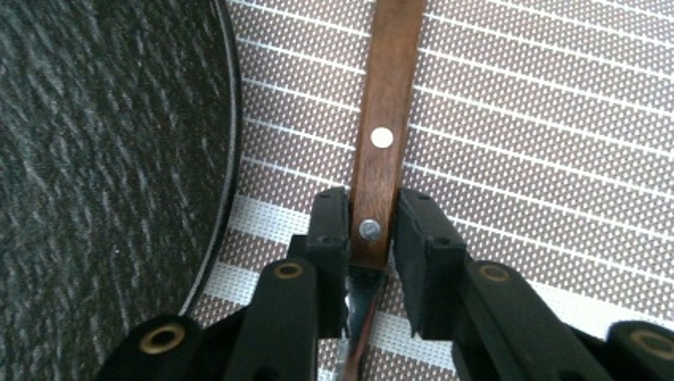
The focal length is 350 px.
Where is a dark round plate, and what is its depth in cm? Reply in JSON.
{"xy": [120, 81], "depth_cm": 10.6}
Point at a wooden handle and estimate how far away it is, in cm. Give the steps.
Position in the image: (396, 24)
Edges: (360, 129), (406, 135)
Apparent size = sqrt((406 - 360)^2 + (135 - 129)^2) = 46 px
Actual size: about 1.2 cm
Depth = focal length * actual size / apparent size = 350 * 1.2 / 46 = 9.1 cm
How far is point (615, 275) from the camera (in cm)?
10.7
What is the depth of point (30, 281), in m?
0.105
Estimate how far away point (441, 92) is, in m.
0.113
